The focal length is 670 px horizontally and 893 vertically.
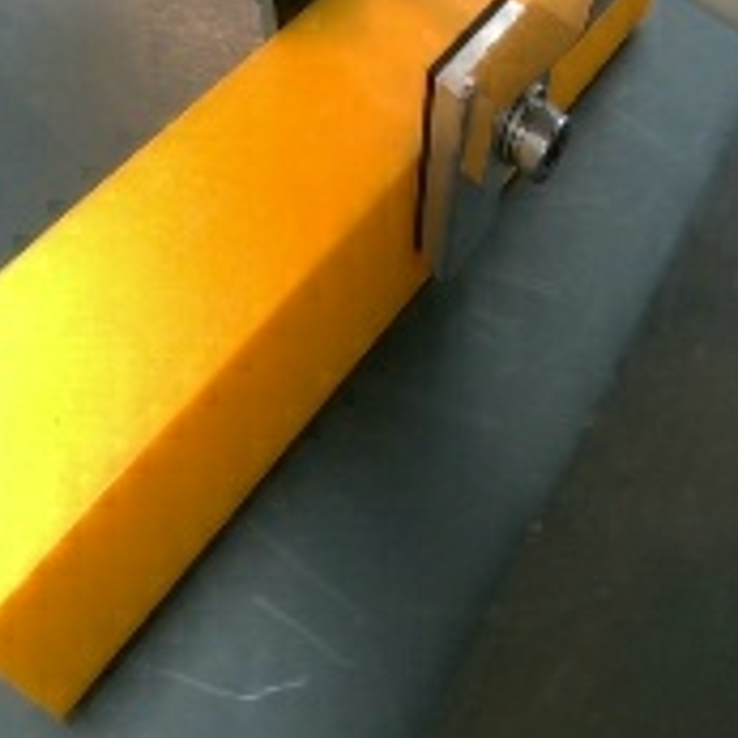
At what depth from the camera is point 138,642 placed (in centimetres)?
12.5

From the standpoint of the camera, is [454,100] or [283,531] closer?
[454,100]

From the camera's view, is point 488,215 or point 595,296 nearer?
point 488,215

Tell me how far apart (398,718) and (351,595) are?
0.060 feet

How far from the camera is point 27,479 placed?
9.2cm

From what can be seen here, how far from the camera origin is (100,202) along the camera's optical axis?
109mm

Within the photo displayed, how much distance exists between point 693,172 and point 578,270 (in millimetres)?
43

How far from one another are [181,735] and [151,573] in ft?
0.08

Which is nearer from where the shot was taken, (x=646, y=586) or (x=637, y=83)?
(x=646, y=586)

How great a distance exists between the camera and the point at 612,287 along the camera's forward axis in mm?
160

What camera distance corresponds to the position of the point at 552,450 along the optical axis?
144 millimetres

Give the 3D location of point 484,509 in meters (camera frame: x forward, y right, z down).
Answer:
(0.138, 0.023, 0.021)

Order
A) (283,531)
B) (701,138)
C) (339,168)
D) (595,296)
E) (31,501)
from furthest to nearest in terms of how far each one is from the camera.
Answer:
(701,138)
(595,296)
(283,531)
(339,168)
(31,501)

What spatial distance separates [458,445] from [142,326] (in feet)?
0.23

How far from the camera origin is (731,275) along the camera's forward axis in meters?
0.14

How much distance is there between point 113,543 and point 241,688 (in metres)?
0.04

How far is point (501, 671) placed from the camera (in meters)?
0.11

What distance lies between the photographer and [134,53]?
6.99 inches

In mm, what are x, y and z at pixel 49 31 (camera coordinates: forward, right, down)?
(179, -90, -71)

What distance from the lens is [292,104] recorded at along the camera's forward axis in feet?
0.39

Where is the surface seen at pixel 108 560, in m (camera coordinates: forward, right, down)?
(0.100, -0.039, 0.022)

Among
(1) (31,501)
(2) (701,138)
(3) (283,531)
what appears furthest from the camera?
(2) (701,138)

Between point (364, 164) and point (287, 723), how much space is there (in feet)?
0.25
